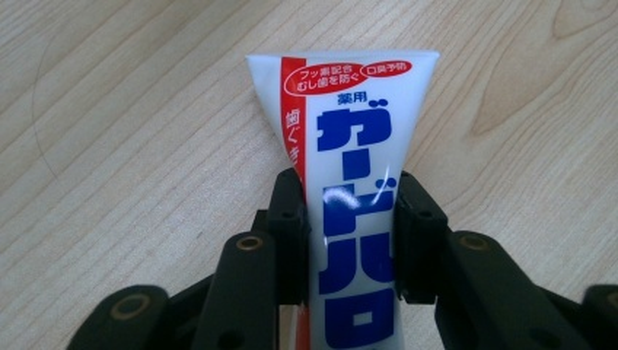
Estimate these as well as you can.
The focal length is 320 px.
the white toothpaste tube located at (350, 146) depth - 8.1 cm
additional distance the spot at pixel (61, 174) beyond the spot at pixel (319, 283) - 3.1 cm
farther item, the spot at pixel (312, 168) vs the spot at pixel (47, 101) - The spot at pixel (47, 101)
the spot at pixel (423, 231) / the white toothpaste tube located at (350, 146) distance - 2.7 cm
front-most of the spot at pixel (423, 231), the spot at pixel (274, 35) - The spot at pixel (423, 231)
